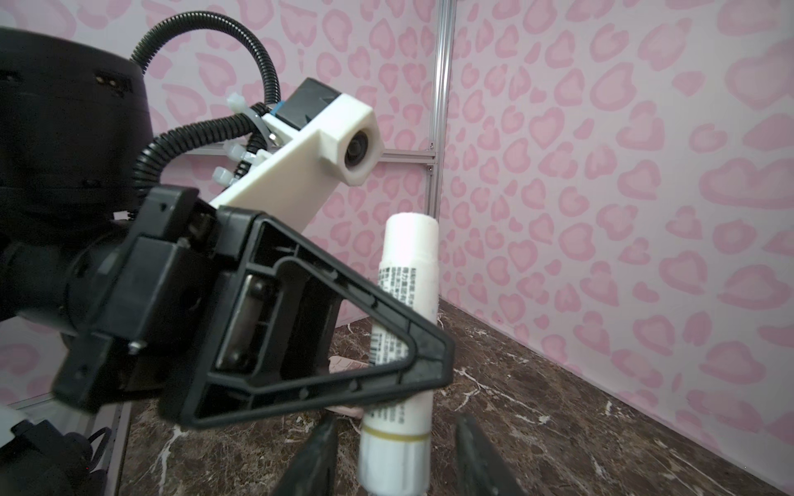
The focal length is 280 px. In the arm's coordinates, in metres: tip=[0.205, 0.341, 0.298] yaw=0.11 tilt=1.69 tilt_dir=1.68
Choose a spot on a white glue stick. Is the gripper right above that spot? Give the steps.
White glue stick: pixel (408, 265)
Where the gripper would land: (391, 407)
Offset right in the image ≈ 0.006 m
Offset up in the image ≈ 0.027 m
Image right, in the arm's axes = (cos(yaw), sin(yaw)) = (cos(0.11), sin(0.11)) = (0.994, 0.110)
Image up, in the arm's axes = (-sin(yaw), cos(yaw)) = (-0.110, 0.994)
Move = offset right · image right + offset up · image up = 0.006 · (0.994, 0.110) + 0.027 · (-0.110, 0.994) = (0.003, 0.027) m
Goal = tip + move = (0.205, 0.341) + (0.003, 0.027) = (0.208, 0.368) m
Distance to move = √(0.003² + 0.027²) = 0.027 m
Lined up (within 0.02 m)? 0.027 ≥ 0.02, so no
